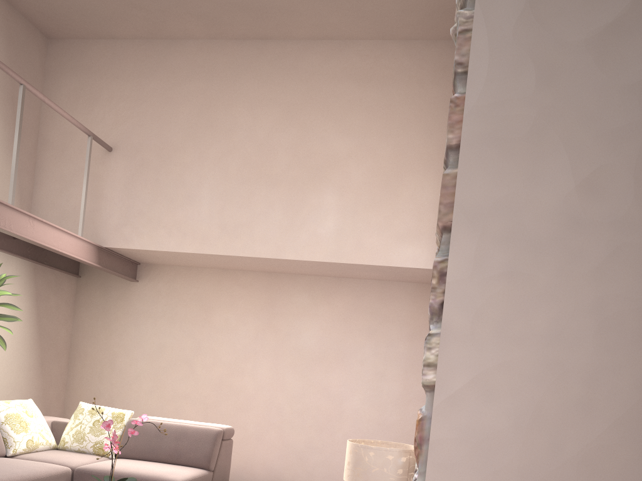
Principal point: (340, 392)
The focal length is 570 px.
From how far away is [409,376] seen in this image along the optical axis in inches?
225

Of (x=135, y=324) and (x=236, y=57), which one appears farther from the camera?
(x=135, y=324)

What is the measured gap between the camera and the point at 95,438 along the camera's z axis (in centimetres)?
443

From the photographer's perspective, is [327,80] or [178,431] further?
[327,80]

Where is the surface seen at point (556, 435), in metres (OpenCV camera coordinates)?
(0.19, 0.04, 0.50)

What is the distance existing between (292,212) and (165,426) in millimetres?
2264

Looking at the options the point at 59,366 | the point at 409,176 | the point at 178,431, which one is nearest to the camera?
the point at 178,431

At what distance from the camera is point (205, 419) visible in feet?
19.9

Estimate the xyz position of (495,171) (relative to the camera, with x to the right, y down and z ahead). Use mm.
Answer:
(140, -198, 511)

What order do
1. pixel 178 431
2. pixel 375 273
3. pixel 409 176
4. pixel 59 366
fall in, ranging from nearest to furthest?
pixel 178 431, pixel 409 176, pixel 375 273, pixel 59 366

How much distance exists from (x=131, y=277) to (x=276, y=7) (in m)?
2.95

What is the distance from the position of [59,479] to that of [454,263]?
3.85 m

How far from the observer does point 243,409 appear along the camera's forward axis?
5997 millimetres

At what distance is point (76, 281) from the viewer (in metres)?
6.31

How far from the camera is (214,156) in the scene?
535 centimetres

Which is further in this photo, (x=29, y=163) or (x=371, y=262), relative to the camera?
(x=29, y=163)

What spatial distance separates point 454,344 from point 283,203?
506 cm

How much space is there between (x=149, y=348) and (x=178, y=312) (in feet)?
1.67

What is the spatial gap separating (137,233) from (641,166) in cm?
561

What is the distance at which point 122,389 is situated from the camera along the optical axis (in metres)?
6.22

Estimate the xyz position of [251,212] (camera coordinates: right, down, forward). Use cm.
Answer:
(-83, -167, 529)

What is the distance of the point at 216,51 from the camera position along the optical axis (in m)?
5.36

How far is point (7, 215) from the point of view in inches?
170
